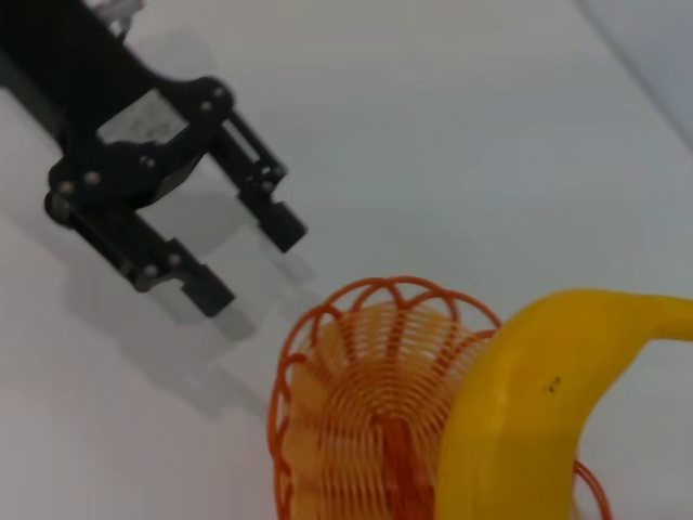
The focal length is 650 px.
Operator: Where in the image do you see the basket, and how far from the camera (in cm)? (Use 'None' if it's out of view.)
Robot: column 357, row 433, 27.4cm
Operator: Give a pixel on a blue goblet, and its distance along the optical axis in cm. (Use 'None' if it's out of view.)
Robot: None
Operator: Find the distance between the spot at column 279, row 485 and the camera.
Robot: 26.0cm
